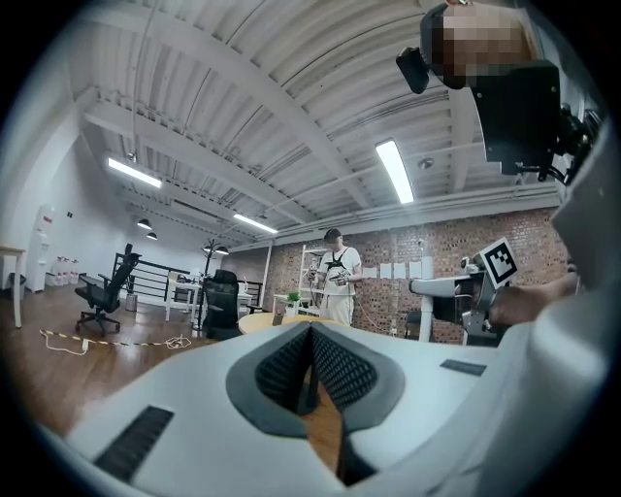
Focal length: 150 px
Prompt: Looking at this photo, would you say the point at [378, 296] is nearer to the camera than the point at [287, 145]? Write 1 for yes and 0 for no.
Response: 0

Prompt: Looking at this photo, would you say the point at [401, 301] is nearer to the camera than the point at [193, 264]? Write 1 for yes and 0 for no.
Response: 1

Prompt: Looking at this photo, would you say the point at [272, 264] is nearer to the camera than the point at [396, 284]? Write 1 for yes and 0 for no.
Response: 0

Prompt: What's the camera depth reading for the point at [277, 155], in m?
Response: ~2.61m

Prompt: Distance between the point at [378, 296] and the point at [396, 284] please
(in m)
Response: ~0.50m

